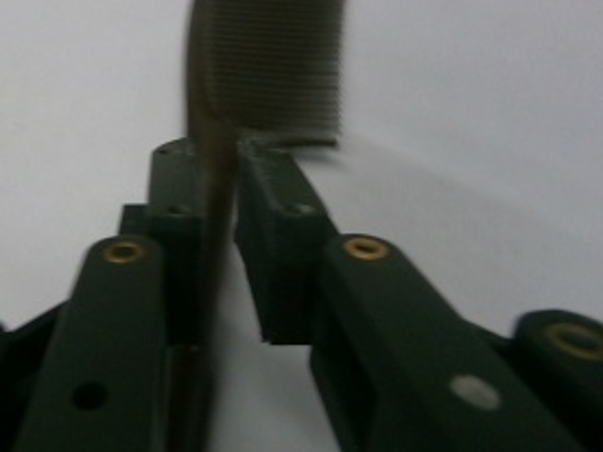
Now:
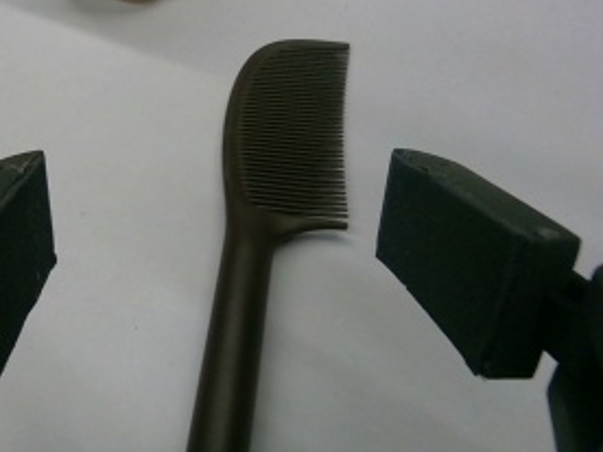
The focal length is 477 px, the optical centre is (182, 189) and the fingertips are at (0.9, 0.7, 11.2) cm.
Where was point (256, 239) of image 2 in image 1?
[219, 161]
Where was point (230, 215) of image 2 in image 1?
[191, 130]
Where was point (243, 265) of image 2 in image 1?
[203, 193]
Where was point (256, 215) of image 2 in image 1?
[221, 131]
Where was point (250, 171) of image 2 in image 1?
[219, 69]
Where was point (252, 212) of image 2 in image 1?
[216, 128]
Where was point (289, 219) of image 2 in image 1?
[263, 133]
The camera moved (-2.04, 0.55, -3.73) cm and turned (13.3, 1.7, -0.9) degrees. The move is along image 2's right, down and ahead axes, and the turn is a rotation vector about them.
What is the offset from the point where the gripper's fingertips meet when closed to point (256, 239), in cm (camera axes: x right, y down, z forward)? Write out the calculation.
Match in image 1: (219, 161)
Lens distortion: small
With the camera's turn undone = (219, 161) rotated by (-13.3, -1.7, 0.9) degrees = (205, 273)
Disparity in x = 205 - 256 = -51 px
Pixels from centre = 205 - 182 = 23 px
Depth = (focal length * move right - pixels from centre * move ahead) / disparity = (477 * (-2.04) - 23 * (-3.73)) / (-51) = (-973.08 - (-85.79)) / (-51) = -887.29 / (-51) = 17.4 cm
Right of the camera = (x - centre x) * depth / focal length = (256 - 182) * 17.4 / 477 = 2.7 cm
Down from the camera = (y - centre y) * depth / focal length = (239 - 189) * 17.4 / 477 = 1.8 cm
Offset = (right, down, depth) - fingertips = (2.7, 1.8, 17.4) - (0.9, 0.7, 11.2) = (1.8, 1.1, 6.2) cm
Between the fingers? no
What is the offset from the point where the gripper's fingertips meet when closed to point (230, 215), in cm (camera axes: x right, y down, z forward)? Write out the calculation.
Match in image 1: (191, 130)
Lens distortion: small
With the camera's turn undone = (191, 130) rotated by (-13.3, -1.7, 0.9) degrees = (177, 241)
Disparity in x = 177 - 230 = -53 px
Pixels from centre = 177 - 182 = -5 px
Depth = (focal length * move right - pixels from centre * move ahead) / disparity = (477 * (-2.04) - (-5) * (-3.73)) / (-53) = (-973.08 - 18.65) / (-53) = -991.73 / (-53) = 18.7 cm
Right of the camera = (x - centre x) * depth / focal length = (230 - 182) * 18.7 / 477 = 1.9 cm
Down from the camera = (y - centre y) * depth / focal length = (215 - 189) * 18.7 / 477 = 1.0 cm
Offset = (right, down, depth) - fingertips = (1.9, 1.0, 18.7) - (0.9, 0.7, 11.2) = (1.0, 0.3, 7.5) cm
Between the fingers? no
